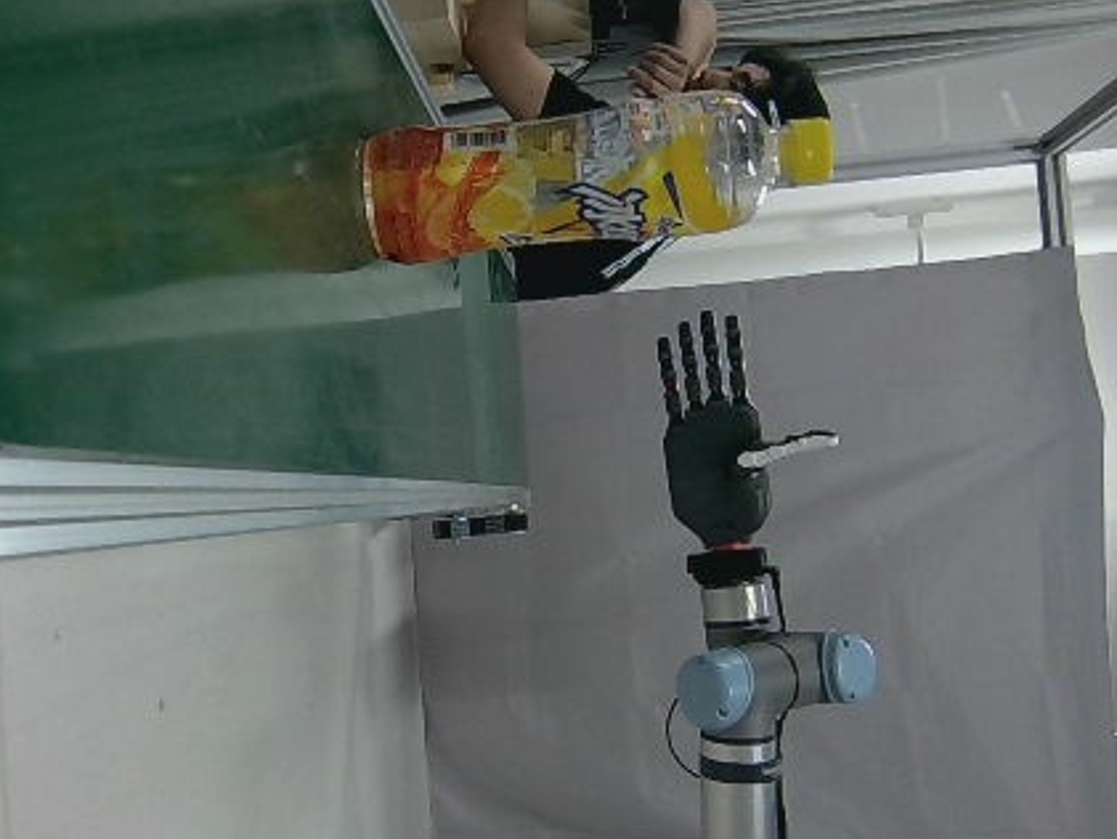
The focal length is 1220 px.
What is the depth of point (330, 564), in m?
1.282
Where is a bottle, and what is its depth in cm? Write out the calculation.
Location: (685, 163)
Endpoints: (564, 117), (577, 238)
Span in the image = sqrt((577 - 564)^2 + (238 - 117)^2) = 122 px
Physical span: about 5.8 cm
Distance from the camera = focal length * physical span / span in the image = 1220 * 5.8 / 122 = 58.0 cm
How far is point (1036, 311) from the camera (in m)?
1.645
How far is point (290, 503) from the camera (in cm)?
41.7
